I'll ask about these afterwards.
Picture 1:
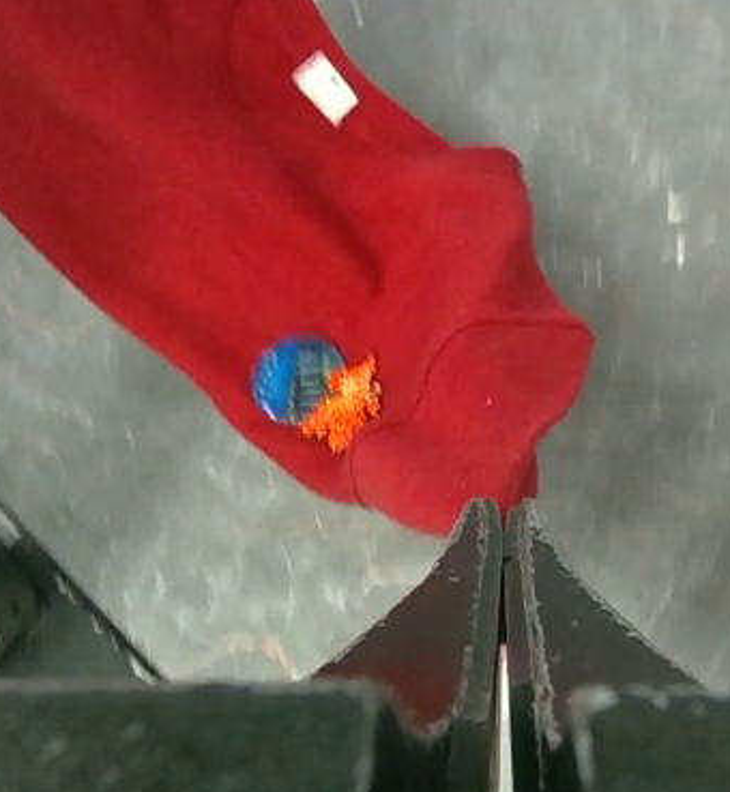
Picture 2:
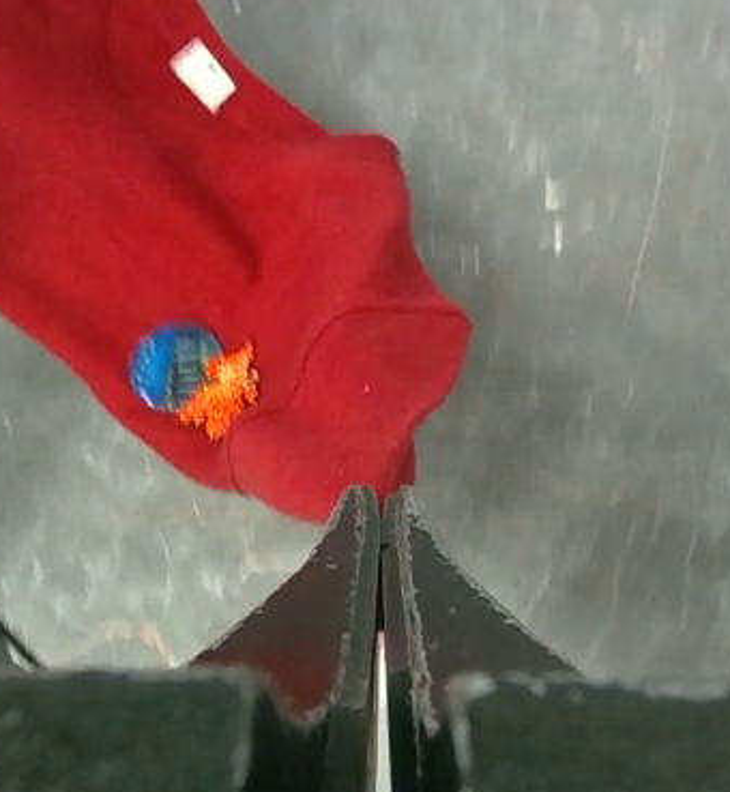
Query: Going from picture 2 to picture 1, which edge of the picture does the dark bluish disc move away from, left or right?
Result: left
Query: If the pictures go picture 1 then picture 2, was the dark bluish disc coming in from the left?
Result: no
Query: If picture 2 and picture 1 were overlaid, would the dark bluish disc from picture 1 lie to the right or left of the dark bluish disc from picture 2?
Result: right
